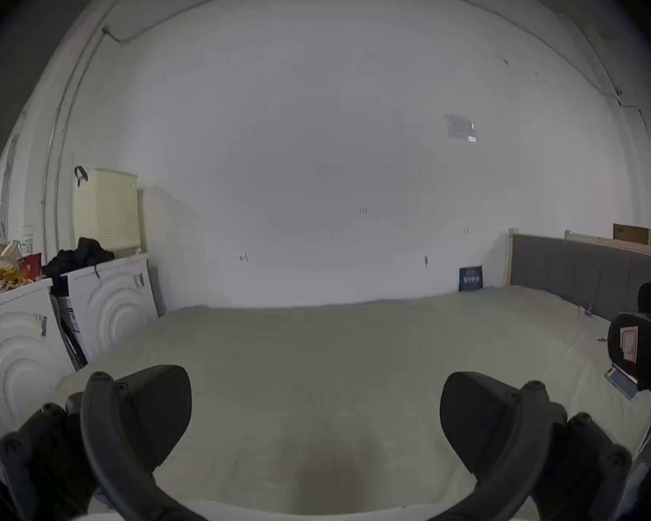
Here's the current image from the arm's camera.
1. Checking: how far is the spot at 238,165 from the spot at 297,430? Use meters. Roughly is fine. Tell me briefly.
Approximately 1.18 meters.
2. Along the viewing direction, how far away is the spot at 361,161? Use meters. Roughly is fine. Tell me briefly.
Roughly 1.06 meters from the viewpoint.
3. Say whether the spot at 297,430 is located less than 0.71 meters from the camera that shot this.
yes
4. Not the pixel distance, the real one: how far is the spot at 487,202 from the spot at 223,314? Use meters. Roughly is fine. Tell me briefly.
Straight line: 1.59 meters.
